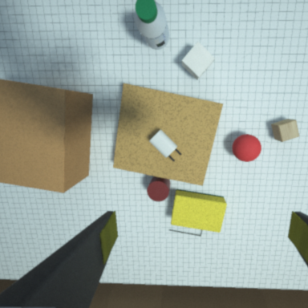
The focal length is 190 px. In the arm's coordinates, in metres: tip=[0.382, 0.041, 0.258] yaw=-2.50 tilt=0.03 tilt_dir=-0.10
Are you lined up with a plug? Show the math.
Plug: pixel (164, 144)
Where the gripper would land: (190, 141)
Error right in the picture ≈ -0.051 m
Error up in the picture ≈ -0.003 m
Picture right, in the arm's axes = (cos(yaw), sin(yaw)) = (cos(-2.50), sin(-2.50)) = (-0.801, -0.598)
Picture up, in the arm's axes = (-sin(yaw), cos(yaw)) = (0.598, -0.801)
Move = error right × picture right + error up × picture up = -0.051 × (-0.801, -0.598) + (-0.003) × (0.598, -0.801) = (0.039, 0.033) m
Goal = tip + move = (0.382, 0.041) + (0.039, 0.033) = (0.421, 0.074) m
Length of the move = √(0.039² + 0.033²) = 0.051 m
Lined up (within 0.02 m)? 0.051 ≥ 0.02, so no
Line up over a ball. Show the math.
Ball: pixel (246, 148)
Where the gripper would land: (190, 141)
Error right in the picture ≈ 0.107 m
Error up in the picture ≈ -0.011 m
Picture right, in the arm's axes = (cos(yaw), sin(yaw)) = (cos(-2.50), sin(-2.50)) = (-0.801, -0.598)
Picture up, in the arm's axes = (-sin(yaw), cos(yaw)) = (0.598, -0.801)
Move = error right × picture right + error up × picture up = 0.107 × (-0.801, -0.598) + (-0.011) × (0.598, -0.801) = (-0.092, -0.055) m
Goal = tip + move = (0.382, 0.041) + (-0.092, -0.055) = (0.290, -0.014) m
Length of the move = √((-0.092)² + (-0.055)²) = 0.107 m
Lined up to begin with (within 0.02 m)? 0.107 ≥ 0.02, so no
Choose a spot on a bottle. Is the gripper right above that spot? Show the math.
Bottle: pixel (152, 23)
Where the gripper would land: (190, 141)
Error right in the picture ≈ -0.059 m
Error up in the picture ≈ 0.188 m
Picture right, in the arm's axes = (cos(yaw), sin(yaw)) = (cos(-2.50), sin(-2.50)) = (-0.801, -0.598)
Picture up, in the arm's axes = (-sin(yaw), cos(yaw)) = (0.598, -0.801)
Move = error right × picture right + error up × picture up = -0.059 × (-0.801, -0.598) + 0.188 × (0.598, -0.801) = (0.160, -0.115) m
Goal = tip + move = (0.382, 0.041) + (0.160, -0.115) = (0.542, -0.074) m
Length of the move = √(0.160² + (-0.115)²) = 0.197 m
Lined up (within 0.02 m)? 0.197 ≥ 0.02, so no
